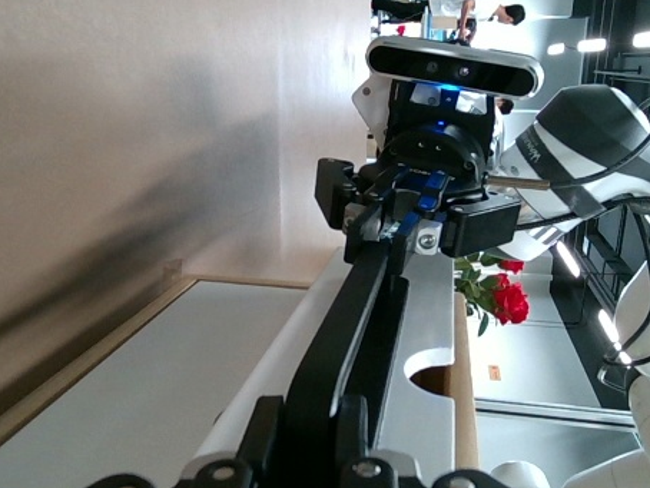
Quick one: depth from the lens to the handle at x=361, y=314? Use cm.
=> approx. 19.5 cm
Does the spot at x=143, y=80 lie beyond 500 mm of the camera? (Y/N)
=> N
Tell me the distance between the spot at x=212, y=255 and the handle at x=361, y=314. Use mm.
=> approx. 308 mm
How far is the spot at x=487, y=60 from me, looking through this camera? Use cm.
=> approx. 30.4 cm
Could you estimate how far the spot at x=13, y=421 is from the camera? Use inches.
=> approx. 10.0 in
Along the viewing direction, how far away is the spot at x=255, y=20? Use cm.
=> approx. 53.3 cm
